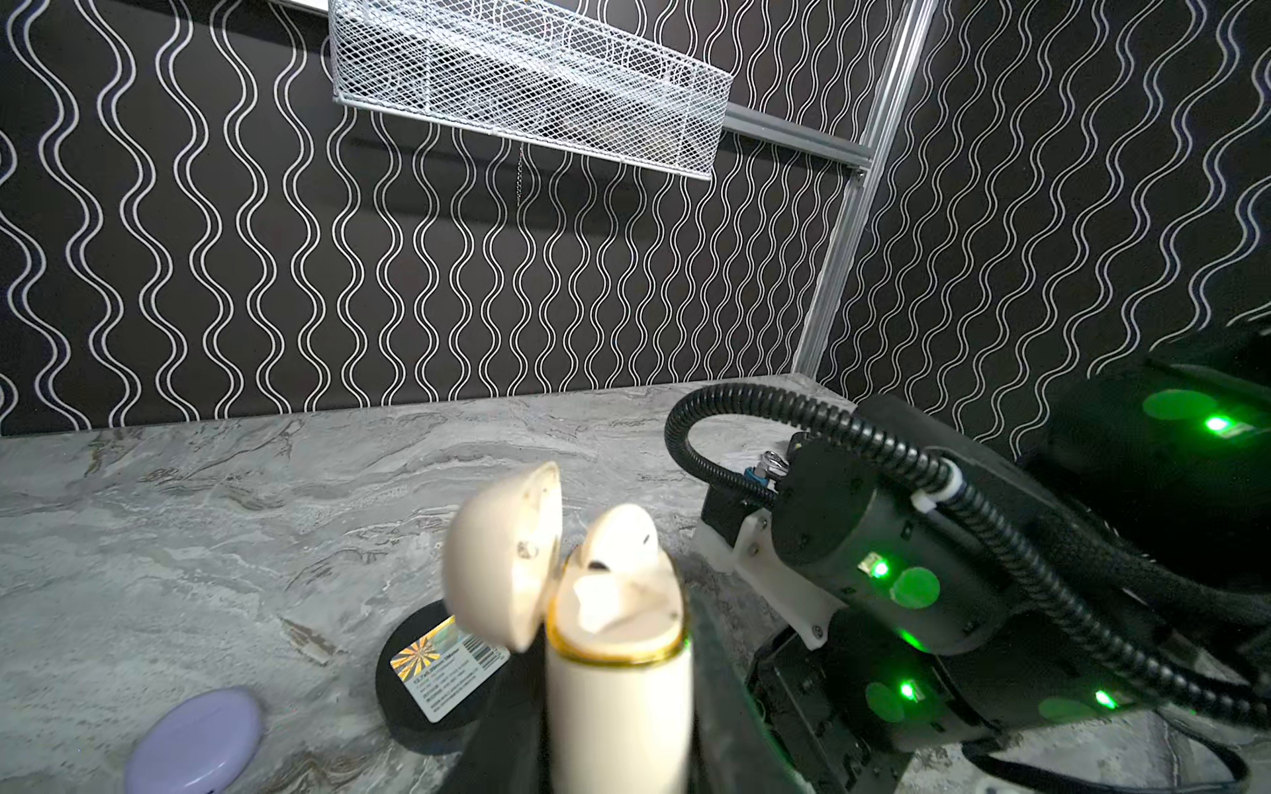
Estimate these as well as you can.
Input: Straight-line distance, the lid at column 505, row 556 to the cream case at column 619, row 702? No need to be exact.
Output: 26 millimetres
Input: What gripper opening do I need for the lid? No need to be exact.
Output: 19 millimetres
